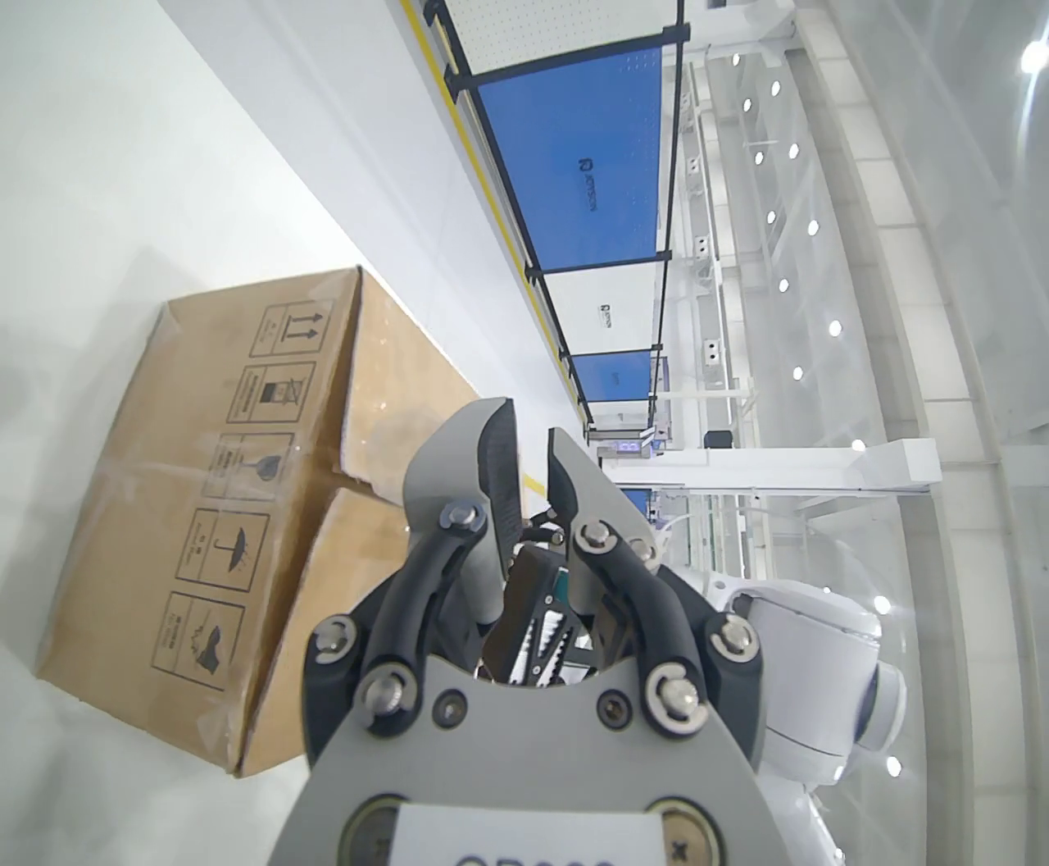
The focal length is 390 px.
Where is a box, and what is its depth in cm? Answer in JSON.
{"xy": [204, 492], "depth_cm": 17.7}
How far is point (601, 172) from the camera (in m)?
2.29
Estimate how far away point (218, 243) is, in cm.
28.5
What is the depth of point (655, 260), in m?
2.90
